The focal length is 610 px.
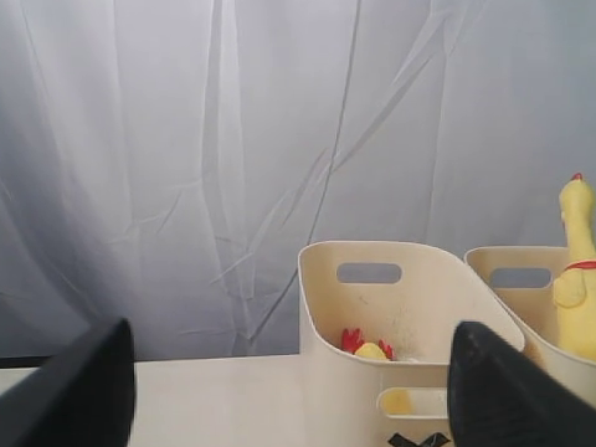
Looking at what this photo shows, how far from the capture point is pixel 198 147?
2.579 feet

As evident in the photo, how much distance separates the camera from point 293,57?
0.75 metres

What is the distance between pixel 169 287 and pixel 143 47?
0.34 metres

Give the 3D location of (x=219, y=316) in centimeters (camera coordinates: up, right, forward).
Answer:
(-13.5, -11.5, 89.8)

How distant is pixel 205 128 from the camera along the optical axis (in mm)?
777

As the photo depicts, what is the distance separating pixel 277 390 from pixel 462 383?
1.928 ft

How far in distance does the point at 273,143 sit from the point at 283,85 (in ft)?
0.25

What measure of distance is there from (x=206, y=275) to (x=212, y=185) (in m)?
0.14

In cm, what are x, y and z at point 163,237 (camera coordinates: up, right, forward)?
(-2.0, -18.6, 84.2)

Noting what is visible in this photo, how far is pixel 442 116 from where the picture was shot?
2.643 feet

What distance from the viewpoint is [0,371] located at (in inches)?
26.64

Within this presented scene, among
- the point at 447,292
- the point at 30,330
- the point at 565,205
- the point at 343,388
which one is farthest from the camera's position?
the point at 30,330

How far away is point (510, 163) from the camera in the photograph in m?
0.85

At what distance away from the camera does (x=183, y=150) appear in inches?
31.02

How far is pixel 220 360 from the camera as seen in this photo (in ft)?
2.38

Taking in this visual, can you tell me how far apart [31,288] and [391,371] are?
66.6 cm

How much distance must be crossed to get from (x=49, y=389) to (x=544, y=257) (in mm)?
707

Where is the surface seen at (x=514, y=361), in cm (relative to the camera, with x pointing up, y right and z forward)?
(-2.2, 3.5, 10.0)

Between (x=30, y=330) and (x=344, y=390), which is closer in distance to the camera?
(x=344, y=390)

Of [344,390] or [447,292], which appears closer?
[344,390]

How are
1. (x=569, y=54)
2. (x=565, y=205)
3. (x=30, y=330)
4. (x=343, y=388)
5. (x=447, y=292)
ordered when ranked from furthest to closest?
(x=30, y=330) → (x=569, y=54) → (x=565, y=205) → (x=447, y=292) → (x=343, y=388)

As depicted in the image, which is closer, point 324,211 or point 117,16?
point 117,16

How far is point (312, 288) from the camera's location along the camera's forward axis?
0.69m
